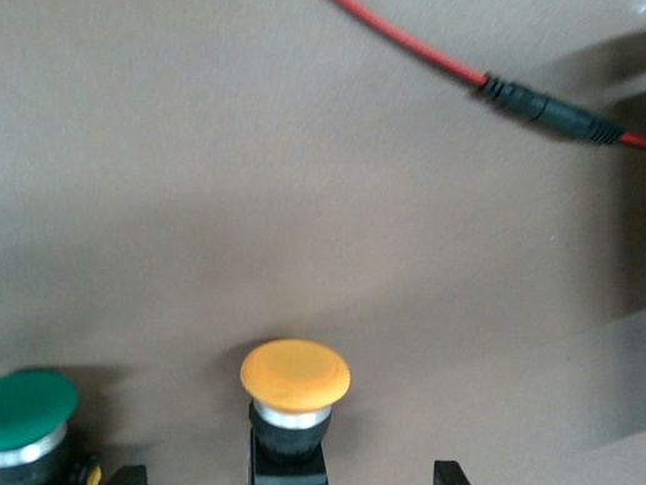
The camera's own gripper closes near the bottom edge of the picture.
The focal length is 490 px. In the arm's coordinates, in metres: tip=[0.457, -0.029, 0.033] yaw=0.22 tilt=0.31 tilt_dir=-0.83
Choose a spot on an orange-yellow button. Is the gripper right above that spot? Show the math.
Orange-yellow button: at (293, 417)
Where the gripper would land: (290, 452)
Gap right in the picture ≈ 0.001 m
Gap up in the picture ≈ 0.017 m
Picture right, in the arm's axes = (cos(yaw), sin(yaw)) = (cos(0.22), sin(0.22)) = (0.976, 0.218)
Picture up, in the arm's axes = (-sin(yaw), cos(yaw)) = (-0.218, 0.976)
Move = gap right × picture right + gap up × picture up = 0.001 × (0.976, 0.218) + 0.017 × (-0.218, 0.976) = (-0.003, 0.017) m
Target = tip + move = (0.457, -0.029) + (-0.003, 0.017) = (0.454, -0.012) m
Length of the move = √((-0.003)² + 0.017²) = 0.017 m
Lined up (within 0.02 m)? 0.017 < 0.02, so yes
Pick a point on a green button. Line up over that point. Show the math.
Green button: at (13, 438)
Where the gripper would land: (290, 452)
Gap right in the picture ≈ -0.090 m
Gap up in the picture ≈ 0.017 m
Picture right, in the arm's axes = (cos(yaw), sin(yaw)) = (cos(0.22), sin(0.22)) = (0.976, 0.218)
Picture up, in the arm's axes = (-sin(yaw), cos(yaw)) = (-0.218, 0.976)
Move = gap right × picture right + gap up × picture up = -0.090 × (0.976, 0.218) + 0.017 × (-0.218, 0.976) = (-0.092, -0.003) m
Target = tip + move = (0.457, -0.029) + (-0.092, -0.003) = (0.365, -0.032) m
Length of the move = √((-0.092)² + (-0.003)²) = 0.092 m
Lined up already (within 0.02 m)? 0.092 ≥ 0.02, so no
